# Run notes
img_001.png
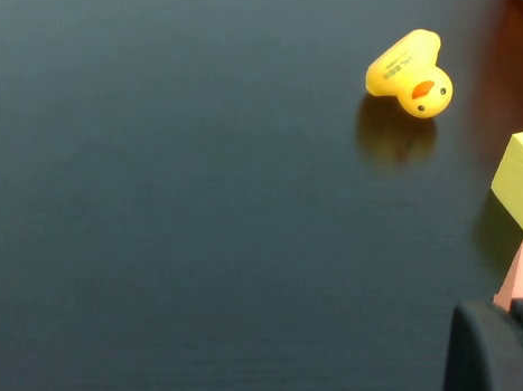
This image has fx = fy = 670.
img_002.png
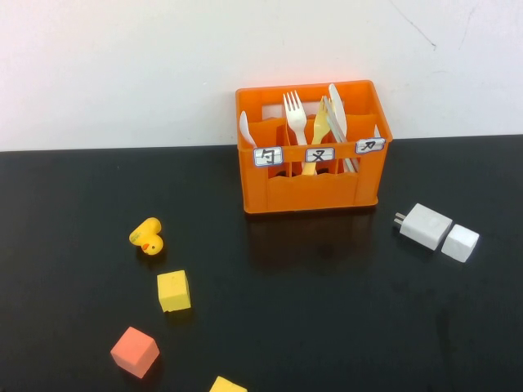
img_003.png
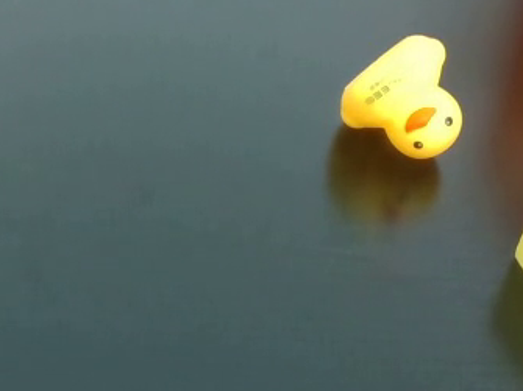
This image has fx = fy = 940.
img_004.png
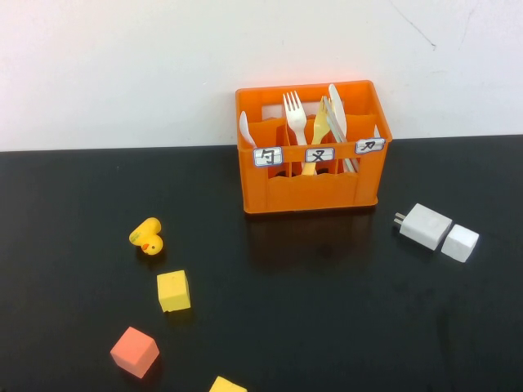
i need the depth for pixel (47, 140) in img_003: 38.1 centimeters.
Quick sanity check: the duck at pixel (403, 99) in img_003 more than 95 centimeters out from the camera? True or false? False.
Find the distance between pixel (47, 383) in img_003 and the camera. 28.0 centimeters.
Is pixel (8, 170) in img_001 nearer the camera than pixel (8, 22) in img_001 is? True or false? True.
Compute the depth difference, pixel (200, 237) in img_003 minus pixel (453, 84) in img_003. -12.2 centimeters.
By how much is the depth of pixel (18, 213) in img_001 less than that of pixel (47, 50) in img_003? 13.3 centimeters.
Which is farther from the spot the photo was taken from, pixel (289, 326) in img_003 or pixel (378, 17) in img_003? Pixel (378, 17) in img_003.
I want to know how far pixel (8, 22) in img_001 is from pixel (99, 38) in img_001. 6.0 centimeters.
